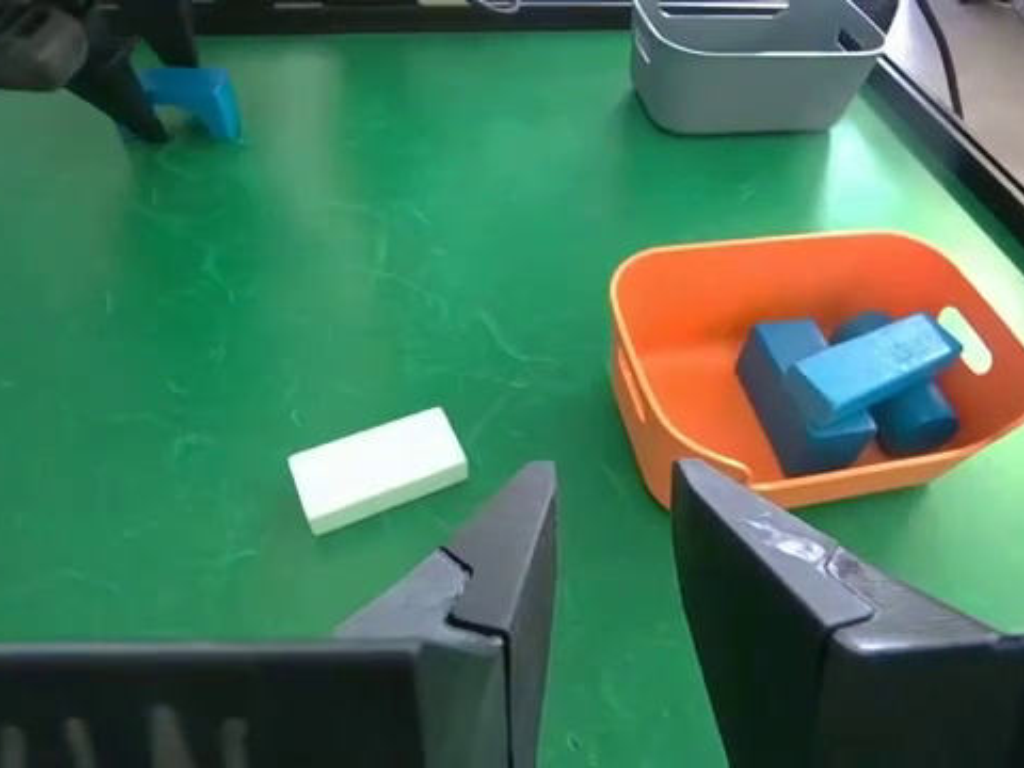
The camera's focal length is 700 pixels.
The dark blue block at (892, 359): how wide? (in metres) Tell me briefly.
0.027 metres or so.
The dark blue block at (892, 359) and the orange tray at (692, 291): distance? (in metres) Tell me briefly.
It's about 0.083 metres.
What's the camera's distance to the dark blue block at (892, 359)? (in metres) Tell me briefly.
Estimated at 0.271 metres.
